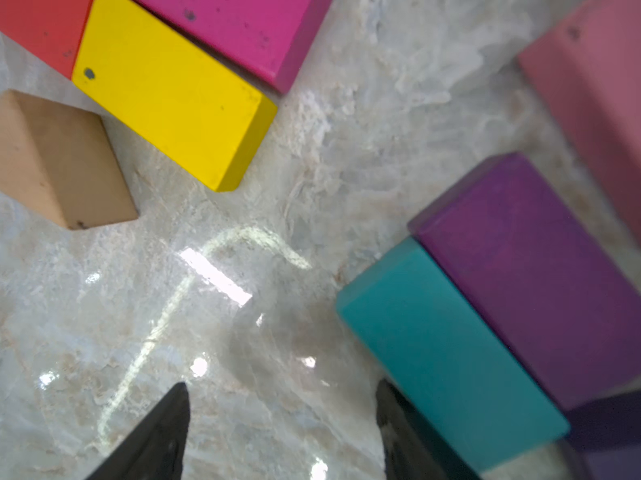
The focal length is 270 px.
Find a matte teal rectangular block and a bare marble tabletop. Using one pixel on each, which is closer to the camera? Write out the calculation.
Matte teal rectangular block: pixel (445, 351), depth ≈ 7.4 cm
Bare marble tabletop: pixel (84, 318), depth ≈ 12.6 cm
Depths: 7.4 < 12.6
Answer: matte teal rectangular block
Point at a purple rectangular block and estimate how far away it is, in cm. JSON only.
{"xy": [537, 268], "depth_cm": 6.7}
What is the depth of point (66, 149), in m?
0.09
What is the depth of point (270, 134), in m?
0.09
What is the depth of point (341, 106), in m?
0.08
